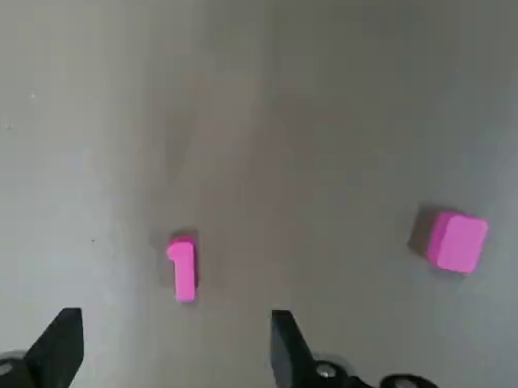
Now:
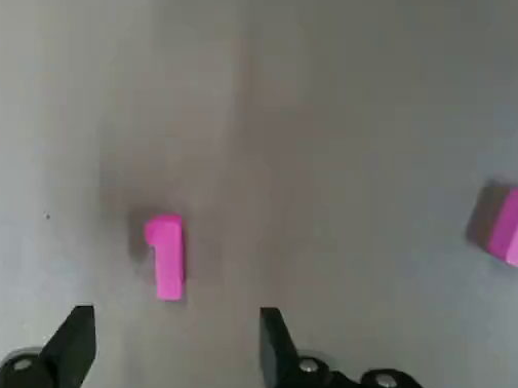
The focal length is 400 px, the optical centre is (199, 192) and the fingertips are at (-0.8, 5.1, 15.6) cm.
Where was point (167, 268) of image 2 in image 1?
[184, 277]
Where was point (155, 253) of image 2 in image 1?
[174, 265]
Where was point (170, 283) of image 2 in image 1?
[186, 289]
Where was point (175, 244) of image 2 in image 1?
[190, 258]
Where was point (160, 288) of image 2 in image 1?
[177, 293]
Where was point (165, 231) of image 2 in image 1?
[182, 248]
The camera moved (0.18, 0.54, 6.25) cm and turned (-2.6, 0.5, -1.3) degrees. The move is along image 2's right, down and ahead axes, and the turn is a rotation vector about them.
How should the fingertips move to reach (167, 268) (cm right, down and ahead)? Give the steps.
In image 1: (184, 277)
Lens distortion: small, but there's too little parallax to triangulate reliably
Depth ≈ 18.0 cm
Right of the camera = (x - centre x) * depth / focal length = (167 - 199) * 18.0 / 400 = -1.4 cm
Down from the camera = (y - centre y) * depth / focal length = (268 - 192) * 18.0 / 400 = 3.4 cm
From the fingertips = (right, down, depth) - fingertips = (-1.4, 3.4, 18.0) - (-0.8, 5.1, 15.6) = (-0.6, -1.7, 2.4) cm
Is that point where the fingertips would close? no
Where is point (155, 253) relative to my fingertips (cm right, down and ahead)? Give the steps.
In image 1: (174, 265)
Lens distortion: small
Corrected for the turn = (174, 265) rotated by (2.6, -0.5, 1.3) degrees = (169, 246)
Disparity in x = 169 - 155 = 14 px
Pixels from centre = 169 - 199 = -30 px
Depth = (focal length * move right - pixels from centre * move ahead) / disparity = (400 * 0.18 - (-30) * 6.25) / 14 = (72 - (-187.5)) / 14 = 259.5 / 14 = 18.5 cm
Right of the camera = (x - centre x) * depth / focal length = (155 - 199) * 18.5 / 400 = -2.0 cm
Down from the camera = (y - centre y) * depth / focal length = (253 - 192) * 18.5 / 400 = 2.8 cm
From the fingertips = (right, down, depth) - fingertips = (-2.0, 2.8, 18.5) - (-0.8, 5.1, 15.6) = (-1.2, -2.3, 2.9) cm
Is that point where the fingertips would close? no
